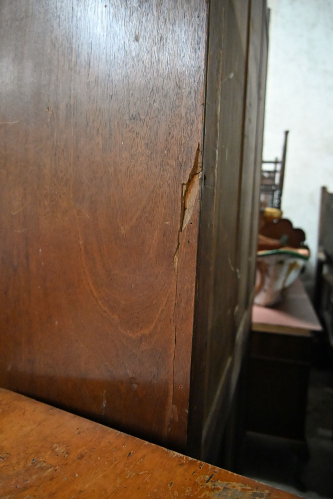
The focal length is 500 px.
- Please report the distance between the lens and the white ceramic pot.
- 2251 millimeters.
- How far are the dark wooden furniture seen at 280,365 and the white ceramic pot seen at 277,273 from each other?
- 403 millimeters.
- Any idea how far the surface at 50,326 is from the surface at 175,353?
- 296 millimeters.
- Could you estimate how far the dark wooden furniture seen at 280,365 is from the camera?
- 2210 millimeters.
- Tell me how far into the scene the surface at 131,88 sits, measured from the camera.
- 1043 millimeters.
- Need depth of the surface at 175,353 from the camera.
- 1060 millimeters.
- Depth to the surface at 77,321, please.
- 1116 millimeters.
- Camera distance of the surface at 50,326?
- 1140 millimeters.
